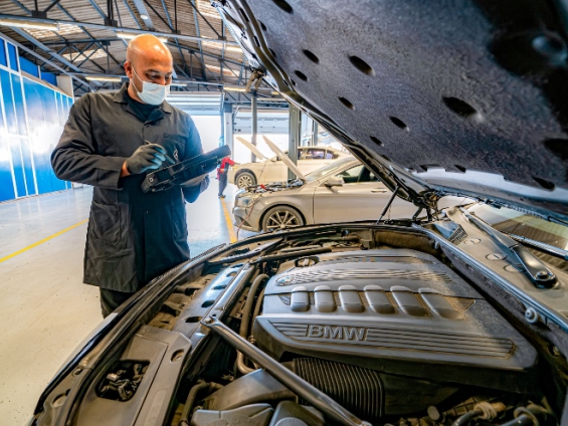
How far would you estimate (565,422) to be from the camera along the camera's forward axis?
525 millimetres

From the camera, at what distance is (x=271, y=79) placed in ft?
3.67

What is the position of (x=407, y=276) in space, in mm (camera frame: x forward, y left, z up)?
(1093, -444, -231)

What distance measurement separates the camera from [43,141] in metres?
9.53

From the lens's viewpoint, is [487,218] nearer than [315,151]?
Yes

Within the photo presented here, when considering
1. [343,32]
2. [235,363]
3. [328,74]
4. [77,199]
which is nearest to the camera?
[343,32]

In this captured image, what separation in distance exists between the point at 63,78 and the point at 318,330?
15.0 meters

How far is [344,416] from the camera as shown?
638 mm

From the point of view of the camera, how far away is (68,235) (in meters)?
4.51

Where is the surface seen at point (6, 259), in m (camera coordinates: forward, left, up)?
(3.40, 3.37, -0.57)

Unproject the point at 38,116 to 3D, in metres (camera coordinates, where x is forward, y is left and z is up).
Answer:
(9.28, 8.10, 3.19)

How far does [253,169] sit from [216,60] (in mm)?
5573

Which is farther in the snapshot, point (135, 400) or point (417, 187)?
point (417, 187)

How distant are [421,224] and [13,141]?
35.8ft

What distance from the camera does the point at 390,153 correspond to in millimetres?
1003

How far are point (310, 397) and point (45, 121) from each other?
12745 mm

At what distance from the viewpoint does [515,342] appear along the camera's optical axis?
79 cm

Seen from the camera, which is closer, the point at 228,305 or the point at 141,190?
the point at 228,305

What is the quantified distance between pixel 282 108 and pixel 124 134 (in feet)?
54.9

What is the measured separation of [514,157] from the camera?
547mm

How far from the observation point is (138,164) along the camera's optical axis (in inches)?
51.7

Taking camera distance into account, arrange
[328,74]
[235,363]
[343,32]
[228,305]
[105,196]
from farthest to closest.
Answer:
1. [105,196]
2. [228,305]
3. [235,363]
4. [328,74]
5. [343,32]

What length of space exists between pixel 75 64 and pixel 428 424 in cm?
1465
